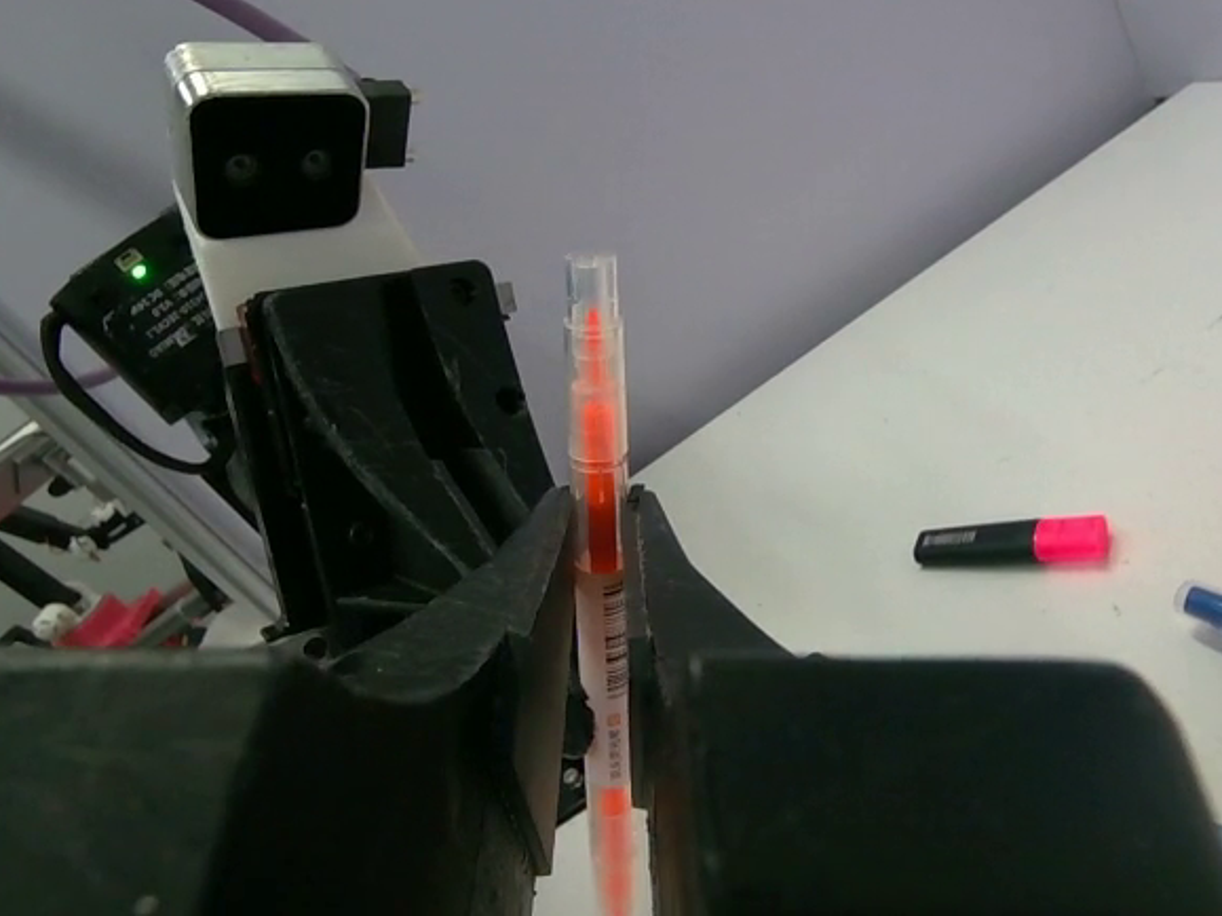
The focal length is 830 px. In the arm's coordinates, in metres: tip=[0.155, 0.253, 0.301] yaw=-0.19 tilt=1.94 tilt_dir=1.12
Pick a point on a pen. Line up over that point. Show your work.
Pen: at (598, 404)
Going straight down, the gripper lands: below the image
Offset right in the image ≈ 0.014 m
Offset up in the image ≈ -0.008 m, ignoring height (the point only appears above the landing spot because of the viewpoint)
Image right, in the arm's axes = (cos(yaw), sin(yaw)) = (cos(-0.19), sin(-0.19)) = (0.982, -0.189)
Image up, in the arm's axes = (-sin(yaw), cos(yaw)) = (0.189, 0.982)
Move = offset right · image right + offset up · image up = 0.014 · (0.982, -0.189) + (-0.008) · (0.189, 0.982) = (0.012, -0.011) m
New position = tip + move = (0.155, 0.253) + (0.012, -0.011) = (0.167, 0.242) m
Distance to move = √(0.012² + (-0.011)²) = 0.016 m
Lined up already (within 0.02 m)? 0.016 < 0.02, so yes
